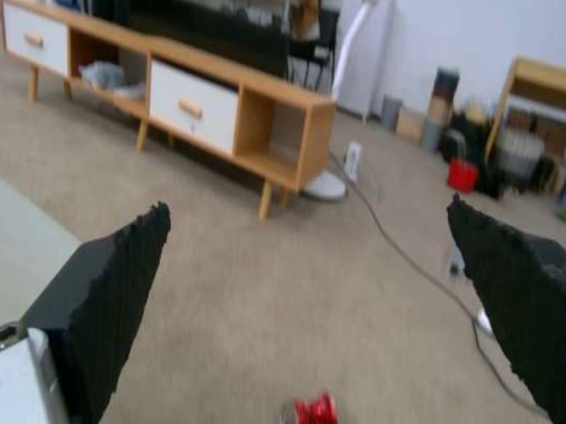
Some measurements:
The distance between the lens and pixel x=265, y=394 is 0.752 metres.
From the lens, pixel x=316, y=53 is about 3.496 metres away.
In camera coordinates, pixel x=380, y=415 has a depth of 0.778 metres.
The distance from the camera to pixel x=149, y=370 is 0.728 metres.
The distance between the camera and pixel x=518, y=392 comes out to 0.940 metres.
The camera depth at pixel x=299, y=166 is 1.271 metres.
